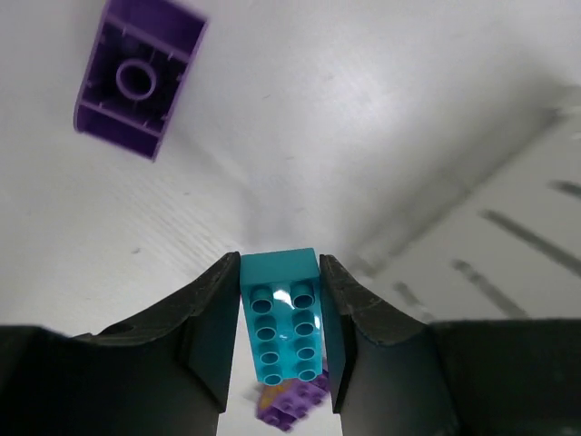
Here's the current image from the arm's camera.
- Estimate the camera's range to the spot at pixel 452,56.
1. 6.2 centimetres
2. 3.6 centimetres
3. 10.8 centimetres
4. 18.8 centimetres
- 4
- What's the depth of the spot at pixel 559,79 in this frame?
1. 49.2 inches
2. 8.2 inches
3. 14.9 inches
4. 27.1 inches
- 2
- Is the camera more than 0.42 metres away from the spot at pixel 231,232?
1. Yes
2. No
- 2
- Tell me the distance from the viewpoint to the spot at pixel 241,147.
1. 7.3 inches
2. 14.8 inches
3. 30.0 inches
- 1
